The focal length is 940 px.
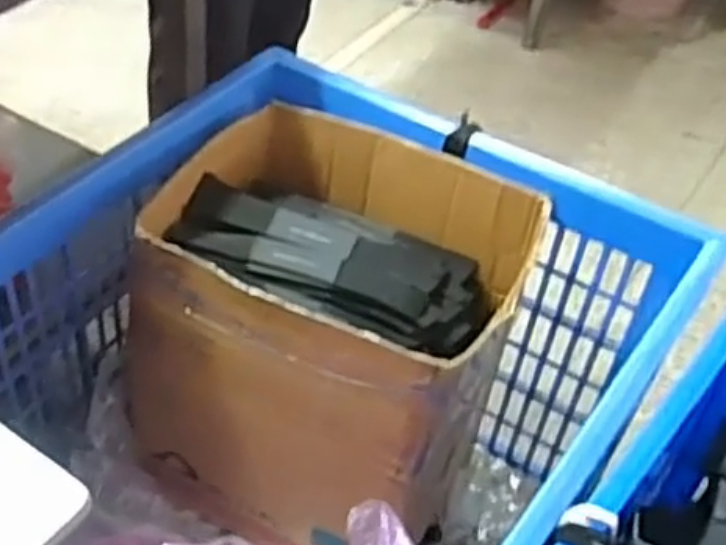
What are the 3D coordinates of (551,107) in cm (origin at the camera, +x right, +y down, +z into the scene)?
(39.3, -35.2, 209.9)

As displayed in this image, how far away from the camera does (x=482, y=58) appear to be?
2202mm

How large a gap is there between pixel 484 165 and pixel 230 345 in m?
0.379

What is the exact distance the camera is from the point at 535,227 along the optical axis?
1.121 m

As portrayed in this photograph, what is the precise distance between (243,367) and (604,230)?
0.440 meters

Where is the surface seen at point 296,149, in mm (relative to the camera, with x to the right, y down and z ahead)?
(-90, -160, 1232)

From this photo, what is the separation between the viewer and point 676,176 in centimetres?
195.0

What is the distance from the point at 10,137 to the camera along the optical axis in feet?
3.668

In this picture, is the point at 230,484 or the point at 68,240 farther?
the point at 230,484

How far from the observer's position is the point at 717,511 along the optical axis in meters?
0.887

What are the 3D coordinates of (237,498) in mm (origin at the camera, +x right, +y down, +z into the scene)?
(-160, 284, 1160)

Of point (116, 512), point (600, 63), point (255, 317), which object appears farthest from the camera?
point (600, 63)

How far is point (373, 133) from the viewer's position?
46.70 inches

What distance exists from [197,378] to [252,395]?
3.03 inches

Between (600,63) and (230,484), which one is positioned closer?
(230,484)

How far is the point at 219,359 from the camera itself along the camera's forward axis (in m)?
1.015

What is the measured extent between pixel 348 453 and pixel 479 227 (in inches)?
13.49

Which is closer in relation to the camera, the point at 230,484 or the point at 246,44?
the point at 230,484

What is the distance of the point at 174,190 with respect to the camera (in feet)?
3.600

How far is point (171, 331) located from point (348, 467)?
0.811ft

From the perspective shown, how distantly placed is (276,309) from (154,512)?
1.176 ft

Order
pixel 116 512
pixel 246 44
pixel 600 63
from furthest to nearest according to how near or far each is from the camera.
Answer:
pixel 600 63 → pixel 246 44 → pixel 116 512

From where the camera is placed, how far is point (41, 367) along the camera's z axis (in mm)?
1092
